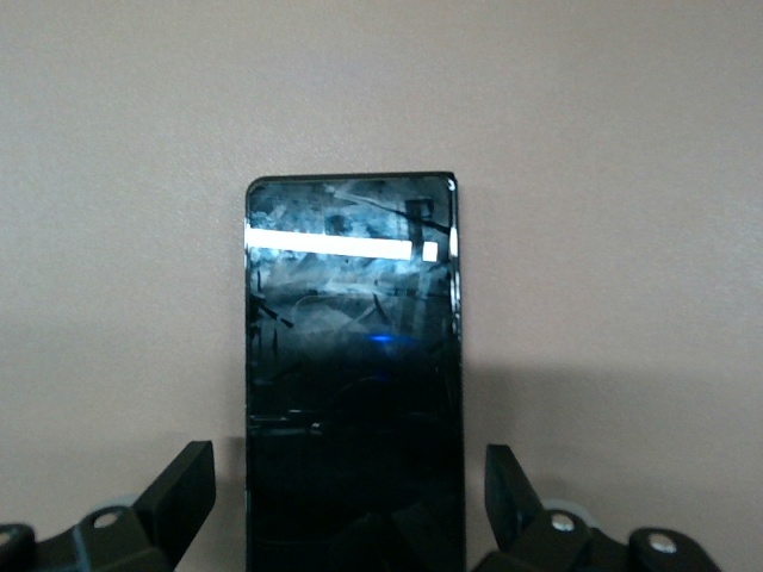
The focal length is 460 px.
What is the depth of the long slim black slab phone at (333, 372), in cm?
15.1
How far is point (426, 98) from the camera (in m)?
0.166
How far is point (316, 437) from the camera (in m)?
0.150
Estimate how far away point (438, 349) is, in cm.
15.2
